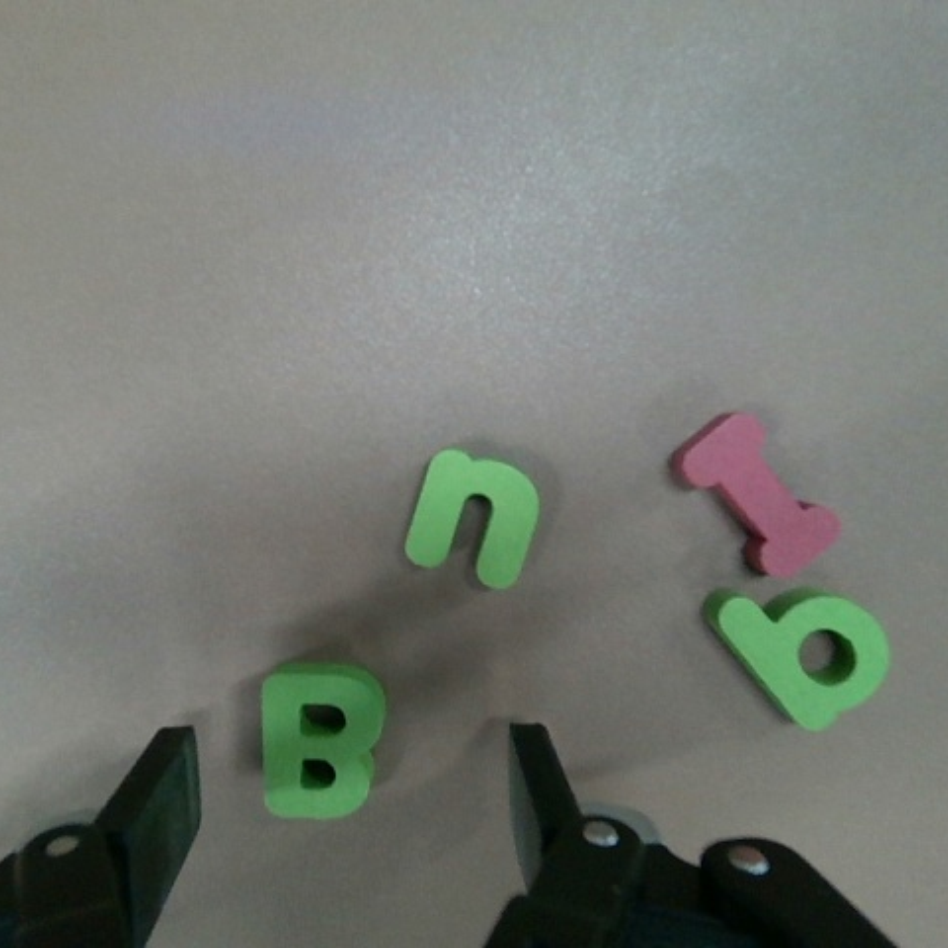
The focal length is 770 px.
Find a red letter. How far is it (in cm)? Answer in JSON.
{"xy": [757, 494], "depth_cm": 14.5}
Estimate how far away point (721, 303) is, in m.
0.148
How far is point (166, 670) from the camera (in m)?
0.161
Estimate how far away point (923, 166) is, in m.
0.144
